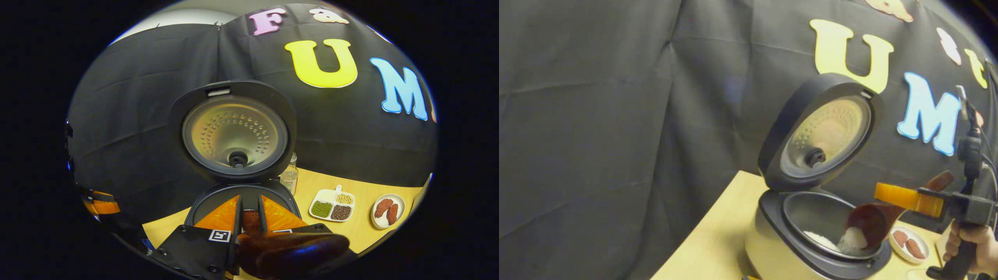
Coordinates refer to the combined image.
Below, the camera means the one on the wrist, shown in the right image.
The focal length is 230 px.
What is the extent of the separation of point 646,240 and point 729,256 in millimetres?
650

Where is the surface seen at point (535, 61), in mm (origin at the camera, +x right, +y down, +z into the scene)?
(-483, -264, 337)

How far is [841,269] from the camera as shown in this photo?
253 millimetres

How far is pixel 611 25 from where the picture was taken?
0.531 meters

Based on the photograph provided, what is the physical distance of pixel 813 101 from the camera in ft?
0.981

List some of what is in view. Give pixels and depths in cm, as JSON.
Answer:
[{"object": "rice cooker", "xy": [793, 258], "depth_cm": 28.7}]

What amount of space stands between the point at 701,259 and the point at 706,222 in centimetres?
13.5

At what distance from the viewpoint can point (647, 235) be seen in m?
0.849

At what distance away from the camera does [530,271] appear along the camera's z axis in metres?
0.303

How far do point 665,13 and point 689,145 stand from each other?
0.636 m

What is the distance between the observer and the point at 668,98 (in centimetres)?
85.7

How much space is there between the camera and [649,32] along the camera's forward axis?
0.682 m

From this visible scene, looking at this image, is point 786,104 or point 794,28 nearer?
point 786,104

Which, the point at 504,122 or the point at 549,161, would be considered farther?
the point at 549,161

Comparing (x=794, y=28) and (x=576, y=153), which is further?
(x=794, y=28)

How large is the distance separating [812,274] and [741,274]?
0.558 ft

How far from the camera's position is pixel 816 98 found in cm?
29.8

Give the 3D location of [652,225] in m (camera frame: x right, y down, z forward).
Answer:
(-0.423, 0.436, 0.882)
